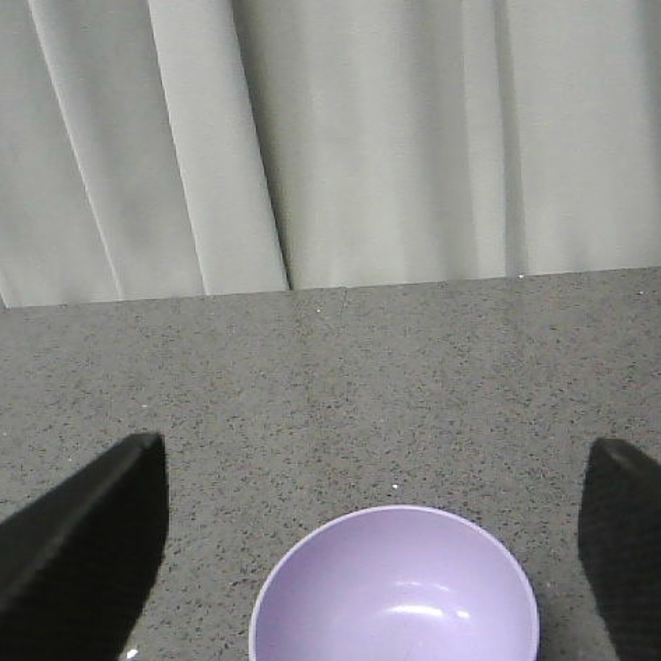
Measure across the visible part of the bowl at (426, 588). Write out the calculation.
Physical size ≈ 12.9 cm
Edge pixels: (263, 588), (530, 588)
Size in the image = 530 - 263 = 267 px
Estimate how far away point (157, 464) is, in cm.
10.9
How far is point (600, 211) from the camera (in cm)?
71.4
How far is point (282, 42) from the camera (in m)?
0.670
